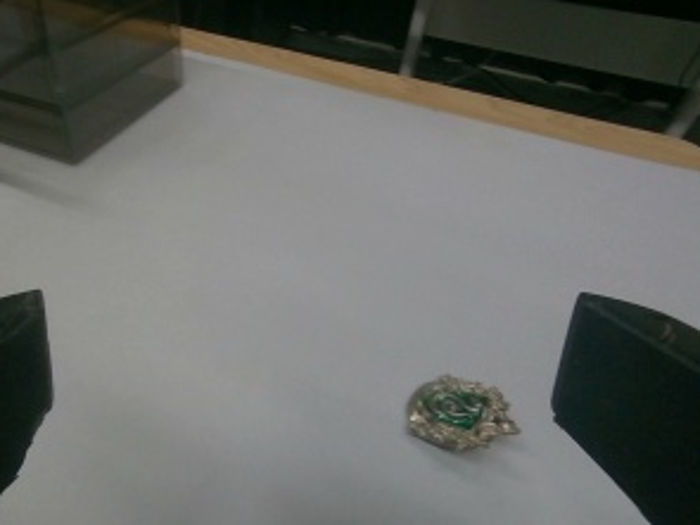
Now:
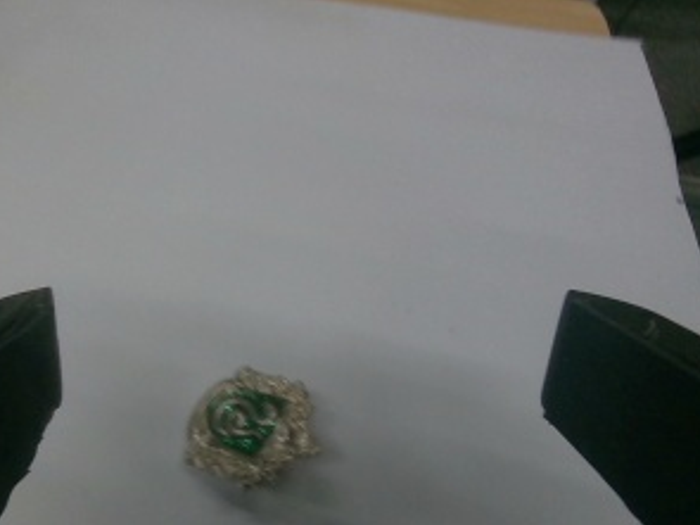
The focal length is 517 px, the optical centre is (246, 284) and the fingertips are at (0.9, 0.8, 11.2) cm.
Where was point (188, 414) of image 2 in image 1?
[406, 401]
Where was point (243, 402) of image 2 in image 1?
[452, 396]
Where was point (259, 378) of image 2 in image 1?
[460, 382]
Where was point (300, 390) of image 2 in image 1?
[495, 392]
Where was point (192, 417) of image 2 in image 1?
[409, 403]
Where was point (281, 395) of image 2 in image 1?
[481, 394]
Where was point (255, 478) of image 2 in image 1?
[470, 444]
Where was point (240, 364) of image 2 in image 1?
[441, 373]
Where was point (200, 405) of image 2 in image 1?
[415, 395]
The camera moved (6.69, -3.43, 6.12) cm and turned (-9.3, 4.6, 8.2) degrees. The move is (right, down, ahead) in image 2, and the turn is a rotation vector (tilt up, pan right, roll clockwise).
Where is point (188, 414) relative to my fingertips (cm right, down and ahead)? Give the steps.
Same point in image 1: (406, 401)
Lens distortion: small
With the camera's turn undone = (406, 401) rotated by (9.3, -4.6, -8.2) degrees = (367, 294)
Parallax in x = 367 − 188 = 179 px
Pixels from centre = 367 − 246 = 121 px
Depth = (focal length × move right − pixels from centre × move ahead) / parallax = (517 × 6.69 − 121 × 6.12) / 179 = (3458.73 − 740.52) / 179 = 2718.21 / 179 = 15.2 cm
Right of the camera = (x − centre x) × depth / focal length = (188 − 246) × 15.2 / 517 = -1.7 cm
Down from the camera = (y − centre y) × depth / focal length = (414 − 284) × 15.2 / 517 = 3.8 cm
Offset = (right, down, depth) − fingertips = (-1.7, 3.8, 15.2) − (0.9, 0.8, 11.2) = (-2.6, 3.0, 4.0) cm
Would the fingertips close on that exact spot? no
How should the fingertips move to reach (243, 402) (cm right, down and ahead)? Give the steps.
Same point in image 1: (452, 396)
Lens distortion: small
With the camera's turn undone = (452, 396) rotated by (9.3, -4.6, -8.2) degrees = (410, 283)
Parallax in x = 410 − 243 = 167 px
Pixels from centre = 410 − 246 = 164 px
Depth = (focal length × move right − pixels from centre × move ahead) / parallax = (517 × 6.69 − 164 × 6.12) / 167 = (3458.73 − 1003.68) / 167 = 2455.05 / 167 = 14.7 cm
Right of the camera = (x − centre x) × depth / focal length = (243 − 246) × 14.7 / 517 = -0.1 cm
Down from the camera = (y − centre y) × depth / focal length = (402 − 284) × 14.7 / 517 = 3.4 cm
Offset = (right, down, depth) − fingertips = (-0.1, 3.4, 14.7) − (0.9, 0.8, 11.2) = (-1.0, 2.6, 3.5) cm
Would the fingertips close on that exact spot? no
